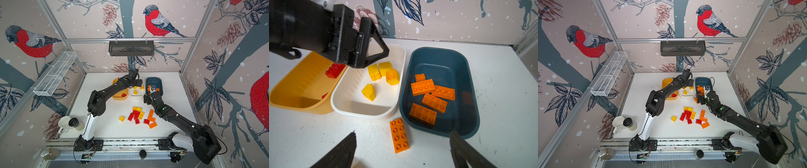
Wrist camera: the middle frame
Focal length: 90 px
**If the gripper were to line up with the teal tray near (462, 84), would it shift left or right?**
right

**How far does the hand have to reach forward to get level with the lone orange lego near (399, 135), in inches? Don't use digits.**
three inches

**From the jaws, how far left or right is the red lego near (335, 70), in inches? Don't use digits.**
left by nine inches

